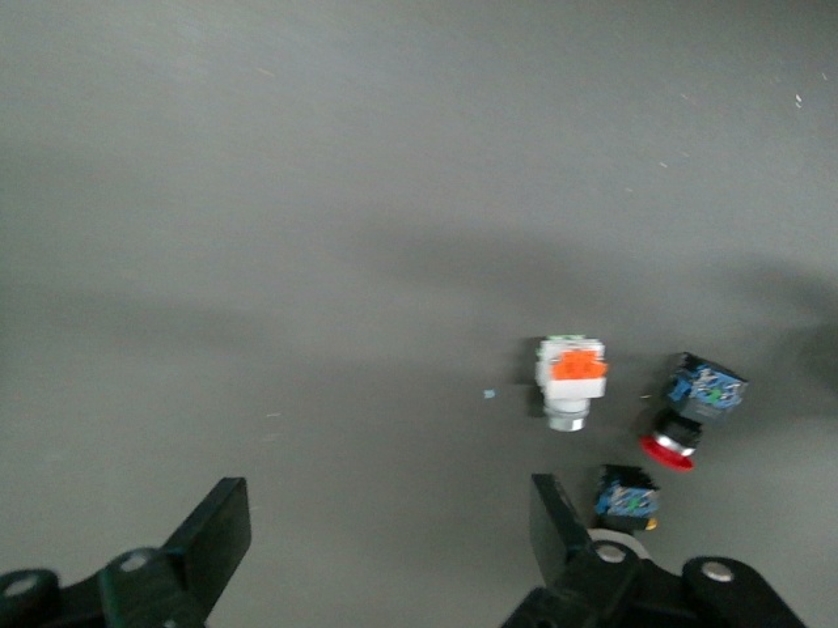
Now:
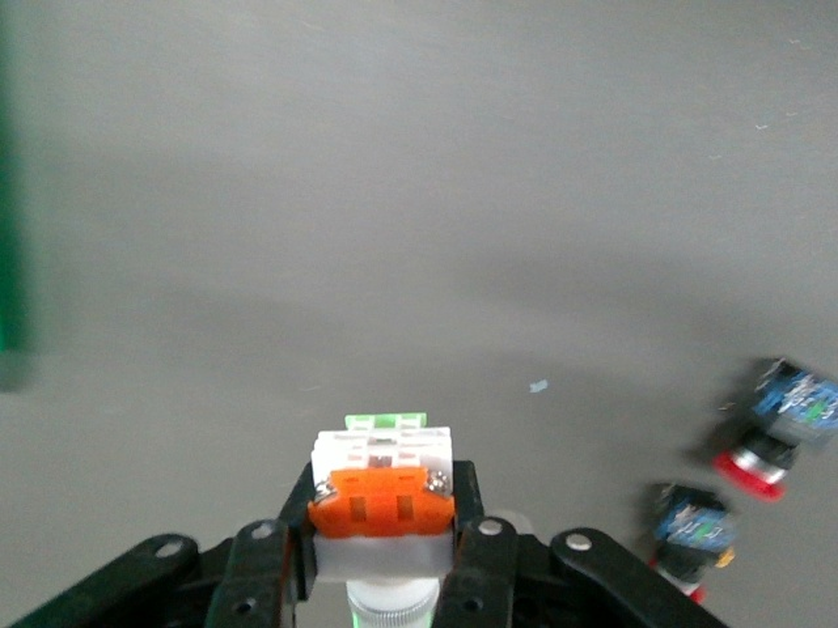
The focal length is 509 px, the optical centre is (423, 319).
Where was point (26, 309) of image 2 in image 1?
out of view
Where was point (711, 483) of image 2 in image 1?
[637, 460]
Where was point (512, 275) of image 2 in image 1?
[462, 296]
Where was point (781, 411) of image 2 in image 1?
[690, 396]
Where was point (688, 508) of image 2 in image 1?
[621, 484]
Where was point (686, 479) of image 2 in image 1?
[616, 458]
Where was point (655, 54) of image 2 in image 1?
[575, 102]
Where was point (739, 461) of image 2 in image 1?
[658, 439]
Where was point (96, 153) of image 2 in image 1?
[34, 196]
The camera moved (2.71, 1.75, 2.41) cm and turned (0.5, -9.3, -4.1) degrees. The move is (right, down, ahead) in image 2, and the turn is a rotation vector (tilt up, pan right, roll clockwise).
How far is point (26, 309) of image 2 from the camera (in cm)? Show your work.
Same point in image 1: out of view, so can't triangulate
Depth ≈ 36.0 cm
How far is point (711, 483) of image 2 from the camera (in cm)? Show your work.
Same point in image 1: (637, 460)
Lens distortion: small
With the camera's turn undone = (637, 460) rotated by (-0.5, 9.3, 4.1) degrees = (731, 497)
Shift in x = 731 − 711 = 20 px
Pixels from centre = 731 − 423 = 308 px
Depth = (focal length × move right − pixels from centre × move ahead) ÷ shift = (509 × 2.71 − 308 × 2.41) ÷ 20 = (1379.39 − 742.28) ÷ 20 = 637.11 ÷ 20 = 31.9 cm
